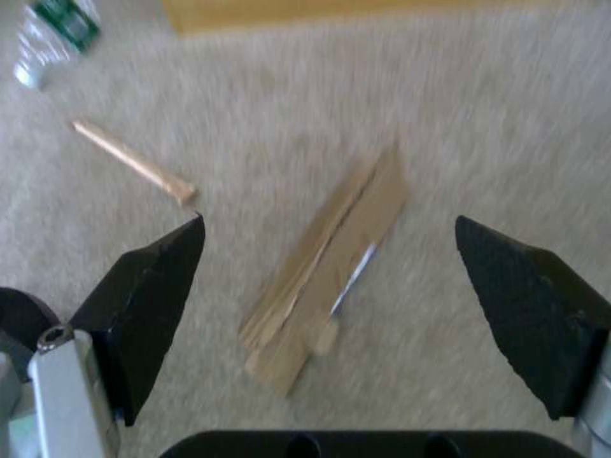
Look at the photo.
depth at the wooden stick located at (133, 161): 16.6 inches
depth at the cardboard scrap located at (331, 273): 10.7 inches
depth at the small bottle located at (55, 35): 21.0 inches
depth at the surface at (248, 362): 11.2 inches
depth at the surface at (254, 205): 14.1 inches
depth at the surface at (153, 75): 19.3 inches
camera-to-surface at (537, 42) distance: 14.1 inches
